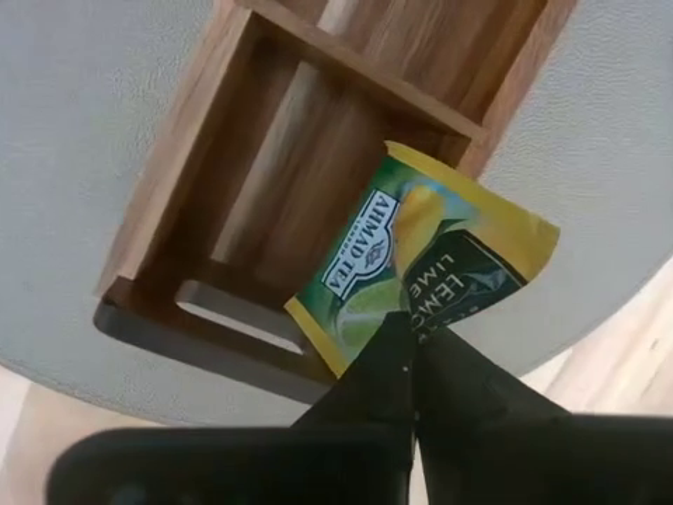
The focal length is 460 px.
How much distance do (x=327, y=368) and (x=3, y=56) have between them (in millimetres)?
135

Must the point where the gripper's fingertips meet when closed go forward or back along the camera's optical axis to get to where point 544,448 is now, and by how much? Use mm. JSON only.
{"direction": "back", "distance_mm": 67}

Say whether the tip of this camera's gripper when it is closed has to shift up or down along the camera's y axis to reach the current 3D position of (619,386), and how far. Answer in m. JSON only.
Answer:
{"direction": "down", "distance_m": 0.048}

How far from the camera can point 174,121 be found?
4.34 inches

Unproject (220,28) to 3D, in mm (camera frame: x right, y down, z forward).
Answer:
(-26, -51, 105)

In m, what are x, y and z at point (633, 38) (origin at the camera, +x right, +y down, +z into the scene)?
(0.113, -0.081, 0.164)

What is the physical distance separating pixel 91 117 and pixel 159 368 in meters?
0.094

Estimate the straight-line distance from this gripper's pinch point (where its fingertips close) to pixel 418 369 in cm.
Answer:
2.6

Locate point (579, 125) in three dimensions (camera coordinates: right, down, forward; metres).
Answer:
(0.096, -0.050, 0.172)

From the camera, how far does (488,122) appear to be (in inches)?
4.70

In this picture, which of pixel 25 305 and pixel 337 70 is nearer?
pixel 337 70

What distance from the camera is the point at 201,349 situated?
0.110 meters

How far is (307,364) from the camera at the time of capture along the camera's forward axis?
0.123 meters

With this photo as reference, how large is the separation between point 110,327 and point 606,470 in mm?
103

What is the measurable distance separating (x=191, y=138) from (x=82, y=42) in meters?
0.067

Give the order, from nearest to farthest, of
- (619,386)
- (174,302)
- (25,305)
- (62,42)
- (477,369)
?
(477,369) < (174,302) < (62,42) < (25,305) < (619,386)

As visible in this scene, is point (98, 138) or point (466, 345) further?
point (98, 138)

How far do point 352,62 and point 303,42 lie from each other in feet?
0.043

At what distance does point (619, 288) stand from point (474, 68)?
4.97 inches

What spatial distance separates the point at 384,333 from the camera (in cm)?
9.2

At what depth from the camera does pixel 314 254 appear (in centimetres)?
16.6

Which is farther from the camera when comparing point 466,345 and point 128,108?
point 128,108

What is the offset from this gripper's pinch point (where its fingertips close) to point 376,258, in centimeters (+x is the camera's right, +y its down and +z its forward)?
(-0.8, -1.7, 1.1)

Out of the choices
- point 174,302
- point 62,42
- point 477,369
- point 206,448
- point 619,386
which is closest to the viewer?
point 206,448

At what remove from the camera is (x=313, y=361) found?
0.125 metres

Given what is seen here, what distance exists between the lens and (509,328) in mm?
197

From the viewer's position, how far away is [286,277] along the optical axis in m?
0.167
